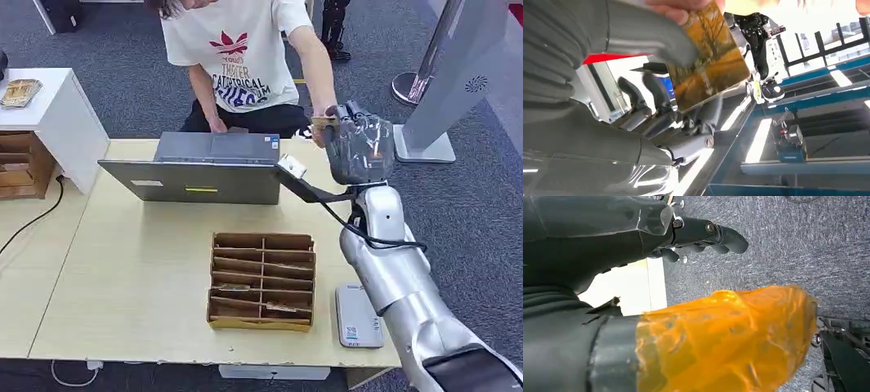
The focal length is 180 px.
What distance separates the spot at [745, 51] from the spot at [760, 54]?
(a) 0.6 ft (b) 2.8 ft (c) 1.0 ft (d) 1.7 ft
(a) 0.6 ft
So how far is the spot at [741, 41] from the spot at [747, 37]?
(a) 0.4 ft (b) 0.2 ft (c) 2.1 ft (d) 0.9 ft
(a) 0.4 ft
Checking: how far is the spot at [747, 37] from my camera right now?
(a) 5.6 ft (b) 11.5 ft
(a) 5.6 ft
